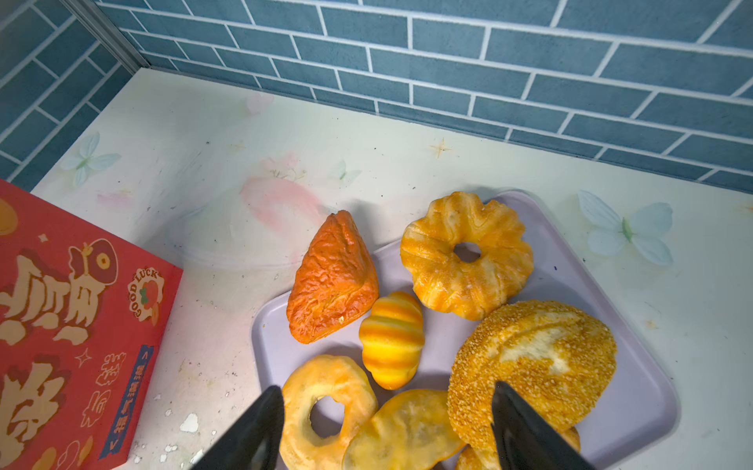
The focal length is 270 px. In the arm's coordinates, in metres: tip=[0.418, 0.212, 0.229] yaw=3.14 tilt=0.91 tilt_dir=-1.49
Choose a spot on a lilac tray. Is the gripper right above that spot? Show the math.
Lilac tray: pixel (631, 418)
Going straight down, the gripper lands at: (402, 385)
Error right in the image ≈ 0.220 m
Error up in the image ≈ -0.031 m
Image right, in the arm's axes = (cos(yaw), sin(yaw)) = (cos(3.14), sin(3.14)) = (-1.000, 0.002)
Image up, in the arm's axes = (-sin(yaw), cos(yaw)) = (-0.002, -1.000)
Move = error right × image right + error up × image up = 0.220 × (-1.000, 0.002) + (-0.031) × (-0.002, -1.000) = (-0.220, 0.031) m
Target = tip + move = (0.418, 0.212) + (-0.220, 0.031) = (0.198, 0.243) m
Length of the move = √((-0.220)² + 0.031²) = 0.222 m
Lined up (within 0.02 m)? 0.222 ≥ 0.02, so no
